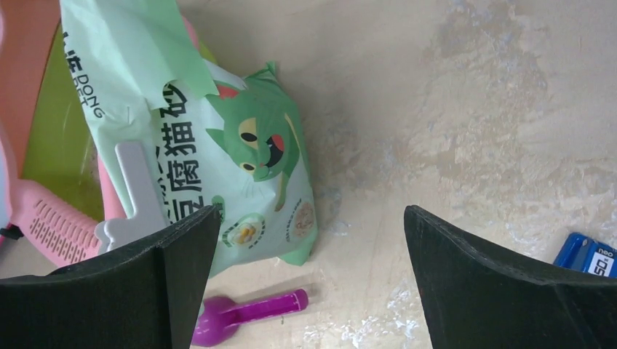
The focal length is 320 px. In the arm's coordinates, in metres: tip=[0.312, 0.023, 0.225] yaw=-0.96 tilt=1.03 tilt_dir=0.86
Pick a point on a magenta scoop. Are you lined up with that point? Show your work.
Magenta scoop: pixel (225, 315)
Going straight down, the gripper lands at: (387, 208)
Error right in the image ≈ -0.199 m
Error up in the image ≈ -0.135 m
Image right, in the arm's axes = (cos(yaw), sin(yaw)) = (cos(-0.96), sin(-0.96)) = (0.574, -0.819)
Image up, in the arm's axes = (-sin(yaw), cos(yaw)) = (0.819, 0.574)
Move = error right · image right + error up · image up = -0.199 · (0.574, -0.819) + (-0.135) · (0.819, 0.574) = (-0.225, 0.085) m
New position = tip + move = (0.312, 0.023) + (-0.225, 0.085) = (0.087, 0.108) m
Distance to move = √((-0.225)² + 0.085²) = 0.241 m
Lined up (within 0.02 m)? 0.241 ≥ 0.02, so no
